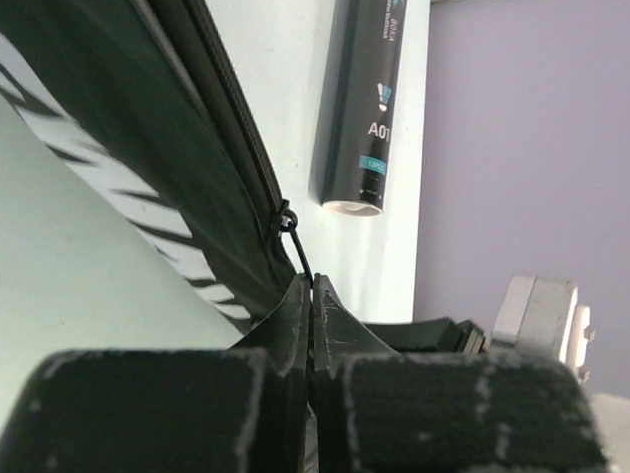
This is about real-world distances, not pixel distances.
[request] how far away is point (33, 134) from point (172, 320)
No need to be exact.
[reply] ~14 centimeters
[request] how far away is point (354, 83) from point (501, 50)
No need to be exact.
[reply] ~51 centimeters
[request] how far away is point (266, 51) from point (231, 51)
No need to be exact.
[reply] ~5 centimeters
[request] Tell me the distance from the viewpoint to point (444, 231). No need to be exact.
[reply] ~81 centimeters
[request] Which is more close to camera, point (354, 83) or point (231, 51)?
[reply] point (231, 51)
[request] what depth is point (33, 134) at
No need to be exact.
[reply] ~19 centimeters
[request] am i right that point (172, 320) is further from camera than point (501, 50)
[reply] no
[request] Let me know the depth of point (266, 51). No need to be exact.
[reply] ~34 centimeters
